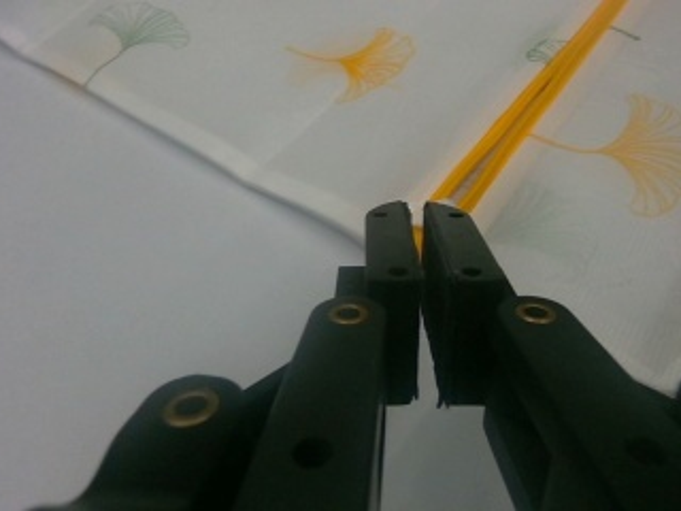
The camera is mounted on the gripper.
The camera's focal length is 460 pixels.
<question>Estimate the camera's range to the spot @ (526, 107).</question>
<answer>18.0 cm</answer>
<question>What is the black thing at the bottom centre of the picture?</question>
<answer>a robot gripper</answer>
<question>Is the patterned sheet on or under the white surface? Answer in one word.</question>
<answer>on</answer>
<question>The spot @ (526, 107) and the point at (52, 441): distance?</question>
<answer>19.8 cm</answer>
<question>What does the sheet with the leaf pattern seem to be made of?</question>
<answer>thin fabric or mesh</answer>
<question>Compute the depth of the point at (252, 158) in camera coordinates.</question>
<answer>18.7 cm</answer>
